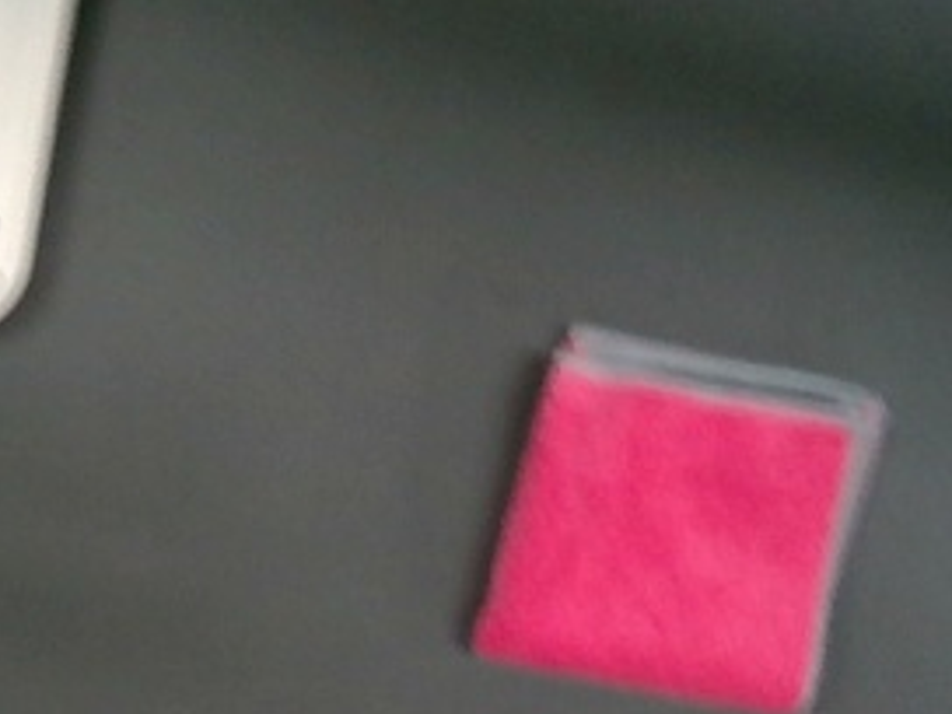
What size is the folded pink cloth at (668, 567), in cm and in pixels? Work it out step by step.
Physical size ~ 12.1 cm
Edges: (636, 689), (724, 357)
Apparent size = sqrt((724 - 636)**2 + (689 - 357)**2) = 343 px
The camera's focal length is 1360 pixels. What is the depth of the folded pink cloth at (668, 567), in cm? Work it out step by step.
Distance from the camera = focal length * physical size / apparent size = 1360 * 12.1 / 343 = 48.0 cm
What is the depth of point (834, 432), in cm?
46.6
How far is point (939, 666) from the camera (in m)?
0.498
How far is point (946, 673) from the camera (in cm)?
49.8
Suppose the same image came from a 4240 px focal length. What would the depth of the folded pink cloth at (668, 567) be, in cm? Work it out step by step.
Distance from the camera = focal length * physical size / apparent size = 4240 * 12.1 / 343 = 149.6 cm
